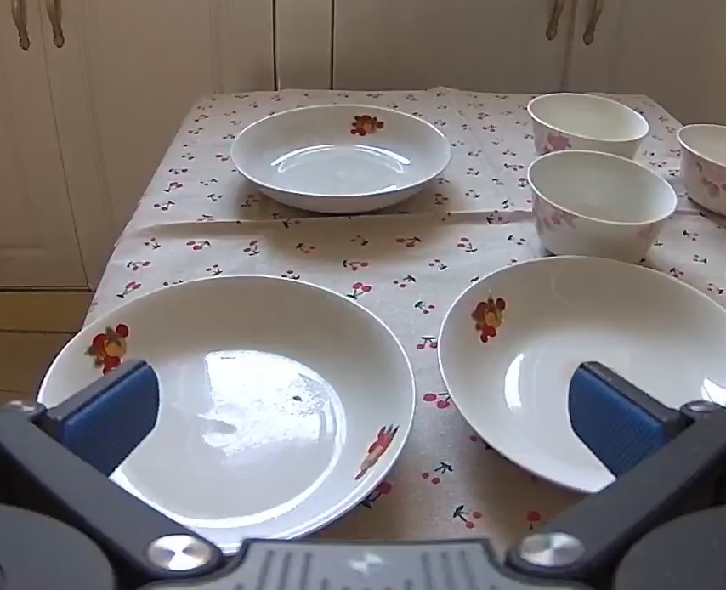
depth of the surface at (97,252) 1087 mm
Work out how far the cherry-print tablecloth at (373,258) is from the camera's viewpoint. 439 mm
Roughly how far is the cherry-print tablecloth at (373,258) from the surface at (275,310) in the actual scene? 105 mm
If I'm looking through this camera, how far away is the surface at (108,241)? 1074 mm
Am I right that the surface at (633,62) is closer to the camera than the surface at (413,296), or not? no
